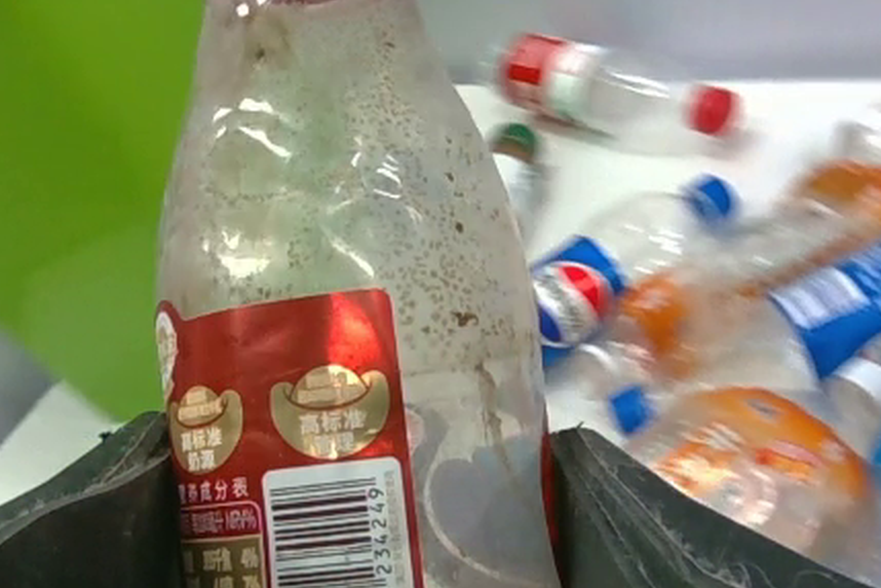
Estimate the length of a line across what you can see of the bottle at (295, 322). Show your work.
Real size ≈ 5.3 cm
Edges: (156, 335), (530, 302)
Size in pixels = √((530 - 156)² + (335 - 302)²) = 375 px
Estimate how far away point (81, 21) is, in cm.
44.5
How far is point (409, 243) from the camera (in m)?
0.12
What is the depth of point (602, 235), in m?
0.54
